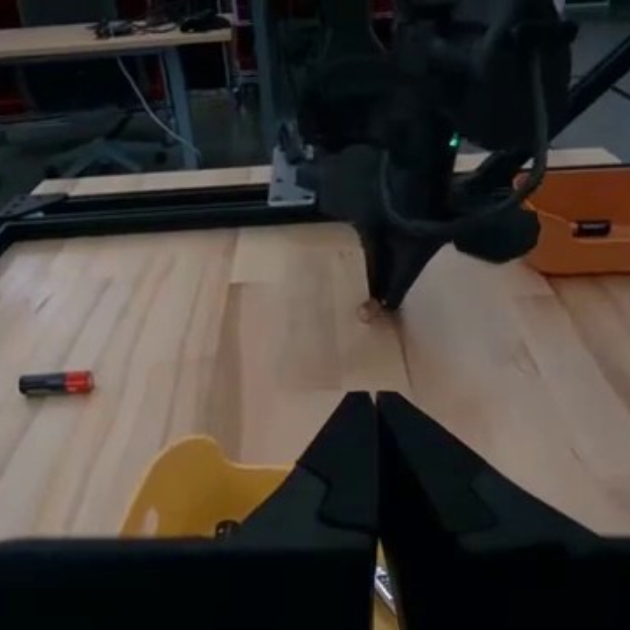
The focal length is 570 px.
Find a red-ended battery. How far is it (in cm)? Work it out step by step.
Pixel: (62, 384)
Edges: (20, 383), (93, 383)
Size in pixels = 93 − 20 = 73 px
Real size ≈ 5.2 cm
Depth = focal length × real size ÷ size in pixels = 570 × 5.2 ÷ 73 = 40.6 cm
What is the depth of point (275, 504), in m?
0.064
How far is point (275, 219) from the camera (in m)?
0.609
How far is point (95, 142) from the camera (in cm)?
323.3
